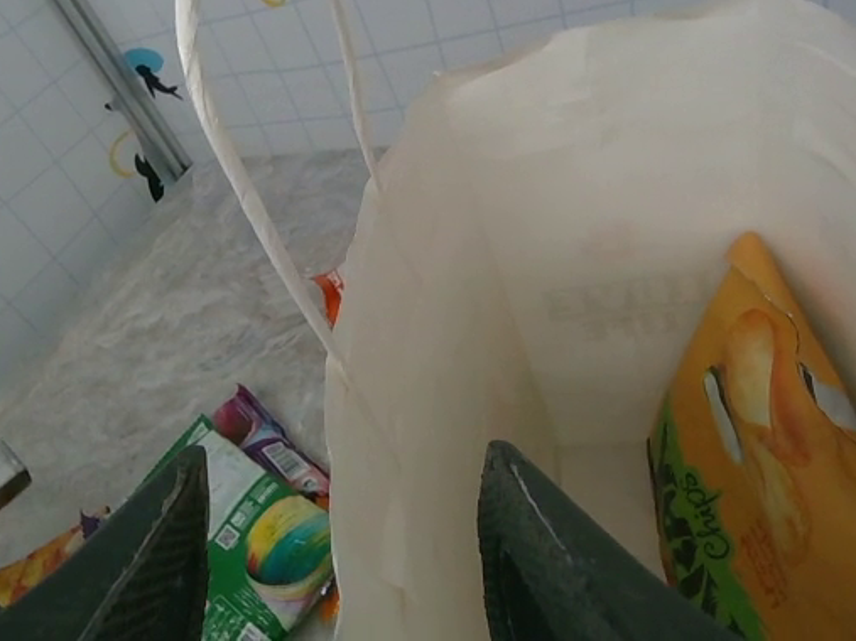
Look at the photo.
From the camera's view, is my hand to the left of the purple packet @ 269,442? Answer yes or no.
no
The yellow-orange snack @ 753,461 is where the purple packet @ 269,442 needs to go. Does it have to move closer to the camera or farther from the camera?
closer
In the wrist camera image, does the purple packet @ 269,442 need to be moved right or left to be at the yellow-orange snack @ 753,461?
right
